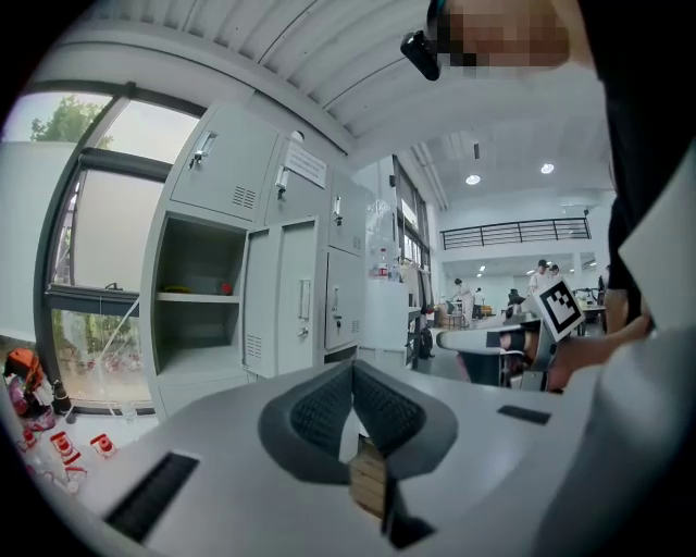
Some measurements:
Is the surface at 370,183 nearer to the camera than the open door located at 285,326, or the other way round?

The open door located at 285,326.

Distance of the surface at 385,339 from the lens?

100 cm.

What's the depth of the surface at 326,257 in this frame?

70 cm.

From this vantage point, how far off is the surface at 261,318?

41 cm.

I need to know: is the surface at 480,170 nearer the camera than the surface at 500,272 is?

Yes.

is the surface at 420,244 further away than 200 cm from cam

Yes.

